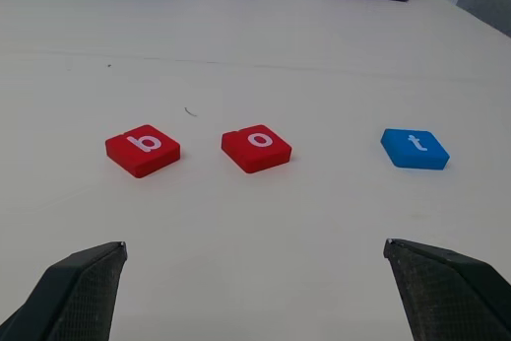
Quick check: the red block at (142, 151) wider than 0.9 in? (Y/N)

Y

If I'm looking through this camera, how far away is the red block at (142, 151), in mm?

About 223 mm from the camera.

